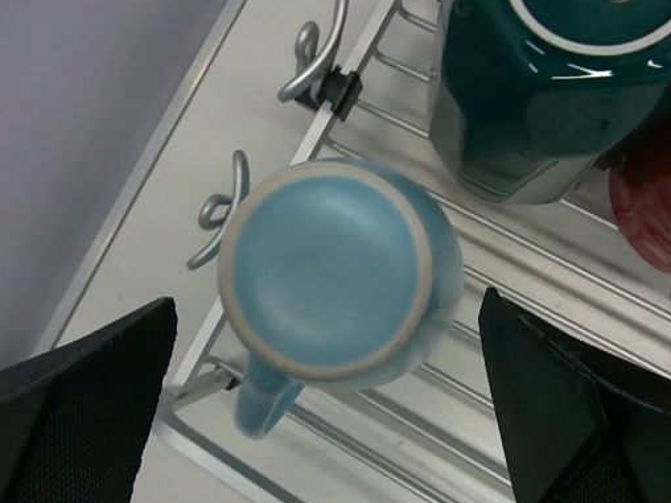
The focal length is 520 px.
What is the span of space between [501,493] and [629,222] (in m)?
0.151

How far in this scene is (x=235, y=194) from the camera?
17.5 cm

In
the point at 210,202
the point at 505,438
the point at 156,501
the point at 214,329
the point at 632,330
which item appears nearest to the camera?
the point at 505,438

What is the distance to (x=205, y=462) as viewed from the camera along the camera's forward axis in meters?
0.192

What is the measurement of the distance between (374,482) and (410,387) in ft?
0.181

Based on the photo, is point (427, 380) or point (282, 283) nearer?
point (282, 283)

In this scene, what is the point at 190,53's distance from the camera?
0.321 metres

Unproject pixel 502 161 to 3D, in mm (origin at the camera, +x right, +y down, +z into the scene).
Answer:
(56, -30, 172)

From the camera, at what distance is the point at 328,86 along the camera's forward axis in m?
0.220

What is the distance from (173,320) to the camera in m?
0.162

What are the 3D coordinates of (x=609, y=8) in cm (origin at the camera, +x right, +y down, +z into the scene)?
(6.4, -5.7, 11.7)

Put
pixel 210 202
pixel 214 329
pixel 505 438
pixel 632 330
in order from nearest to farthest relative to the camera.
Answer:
pixel 505 438 → pixel 210 202 → pixel 214 329 → pixel 632 330

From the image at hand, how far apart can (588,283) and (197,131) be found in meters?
0.236

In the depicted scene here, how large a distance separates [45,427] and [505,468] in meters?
0.231

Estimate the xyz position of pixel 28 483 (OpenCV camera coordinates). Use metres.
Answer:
(-0.052, 0.040, 0.089)

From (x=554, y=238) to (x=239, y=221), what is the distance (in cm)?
18.7

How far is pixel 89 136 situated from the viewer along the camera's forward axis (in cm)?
30.2

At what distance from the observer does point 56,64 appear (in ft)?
0.852

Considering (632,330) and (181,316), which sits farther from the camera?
(181,316)

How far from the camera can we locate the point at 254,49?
0.306 meters

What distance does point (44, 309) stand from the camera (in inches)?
13.20

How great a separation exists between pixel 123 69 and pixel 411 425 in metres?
0.256

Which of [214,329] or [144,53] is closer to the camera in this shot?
[214,329]
